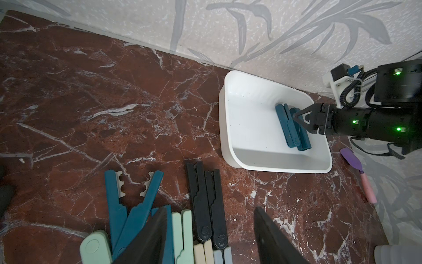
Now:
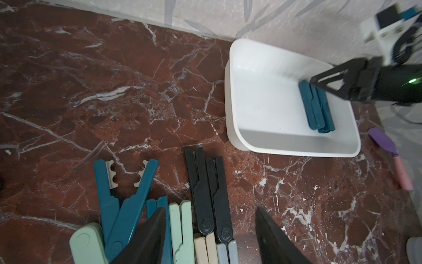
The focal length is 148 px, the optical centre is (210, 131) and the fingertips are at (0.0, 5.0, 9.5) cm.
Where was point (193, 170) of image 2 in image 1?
[194, 181]
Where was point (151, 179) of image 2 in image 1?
[157, 189]
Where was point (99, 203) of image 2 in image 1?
[108, 211]
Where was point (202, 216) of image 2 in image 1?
[201, 224]
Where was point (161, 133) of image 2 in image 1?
[165, 147]
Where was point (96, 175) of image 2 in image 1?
[106, 185]
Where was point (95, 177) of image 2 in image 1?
[105, 186]
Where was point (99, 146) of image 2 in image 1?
[108, 158]
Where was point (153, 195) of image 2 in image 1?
[156, 204]
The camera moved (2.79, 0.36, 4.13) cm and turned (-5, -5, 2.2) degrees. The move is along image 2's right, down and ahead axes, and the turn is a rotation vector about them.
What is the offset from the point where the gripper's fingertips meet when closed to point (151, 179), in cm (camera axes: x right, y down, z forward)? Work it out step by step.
In image 1: (157, 189)
Lens distortion: small
With the camera's turn undone = (157, 189) rotated by (5, 5, -2.2) degrees = (174, 175)
Disparity in x = 174 - 151 = 23 px
Pixels from centre = 174 - 210 = -36 px
Depth = (focal length * move right - pixels from centre * move ahead) / disparity = (148 * 2.79 - (-36) * 4.13) / 23 = (412.92 - (-148.68)) / 23 = 561.6 / 23 = 24.4 cm
Right of the camera: about -9.6 cm
Down from the camera: about 7.4 cm
From the fingertips = (right, down, depth) - fingertips = (-9.6, 7.4, 24.4) - (0.0, 5.0, 9.5) = (-9.6, 2.4, 14.9) cm
Would the fingertips close on that exact spot? no
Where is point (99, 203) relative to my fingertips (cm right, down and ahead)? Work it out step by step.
In image 1: (108, 211)
Lens distortion: small
With the camera's turn undone = (108, 211) rotated by (5, 5, -2.2) degrees = (132, 195)
Disparity in x = 132 - 99 = 33 px
Pixels from centre = 132 - 210 = -78 px
Depth = (focal length * move right - pixels from centre * move ahead) / disparity = (148 * 2.79 - (-78) * 4.13) / 33 = (412.92 - (-322.14)) / 33 = 735.06 / 33 = 22.3 cm
Right of the camera: about -16.7 cm
Down from the camera: about 10.2 cm
From the fingertips = (right, down, depth) - fingertips = (-16.7, 10.2, 22.3) - (0.0, 5.0, 9.5) = (-16.7, 5.2, 12.8) cm
Would the fingertips close on that exact spot? no
